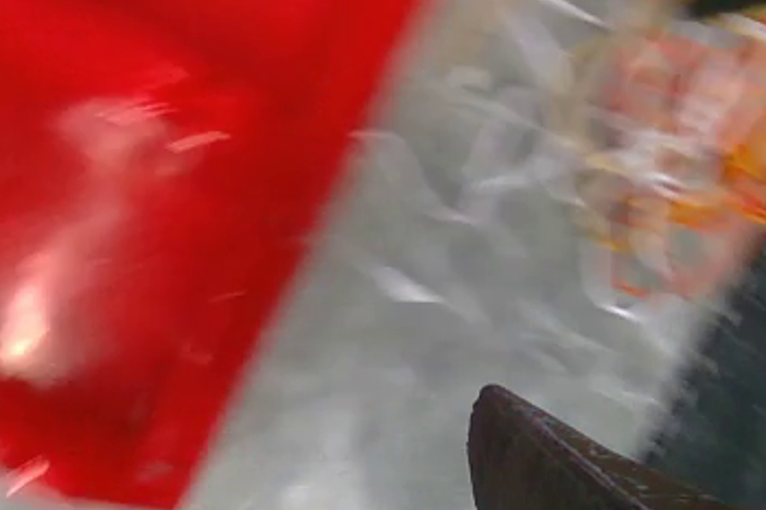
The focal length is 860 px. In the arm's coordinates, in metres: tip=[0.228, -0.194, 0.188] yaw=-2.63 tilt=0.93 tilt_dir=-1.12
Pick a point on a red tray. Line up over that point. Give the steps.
Red tray: at (29, 119)
Where the gripper would land: (207, 368)
Offset right in the picture ≈ -0.067 m
Offset up in the picture ≈ 0.091 m
Picture right, in the arm's axes = (cos(yaw), sin(yaw)) = (cos(-2.63), sin(-2.63)) = (-0.872, -0.490)
Picture up, in the arm's axes = (-sin(yaw), cos(yaw)) = (0.490, -0.872)
Move = offset right × picture right + offset up × picture up = -0.067 × (-0.872, -0.490) + 0.091 × (0.490, -0.872) = (0.103, -0.047) m
Target = tip + move = (0.228, -0.194) + (0.103, -0.047) = (0.331, -0.241) m
Distance to move = √(0.103² + (-0.047)²) = 0.113 m
Lined up before the move (within 0.02 m)? 0.113 ≥ 0.02, so no
